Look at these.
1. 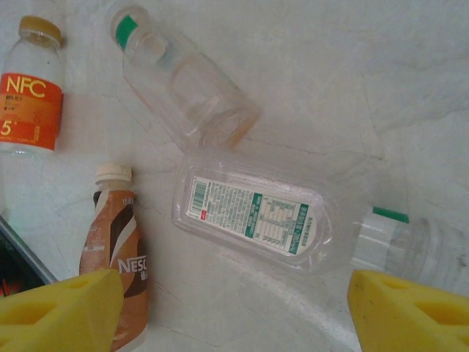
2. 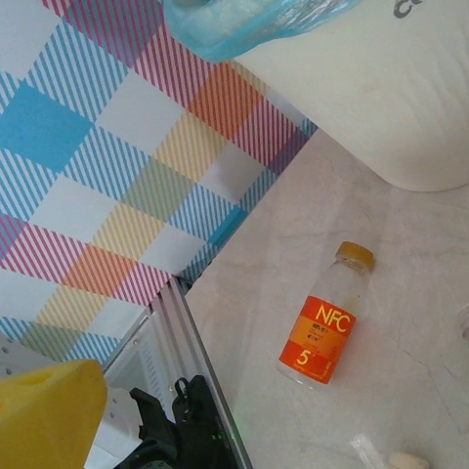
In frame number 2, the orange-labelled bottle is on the right.
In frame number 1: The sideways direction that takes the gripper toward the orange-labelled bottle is left.
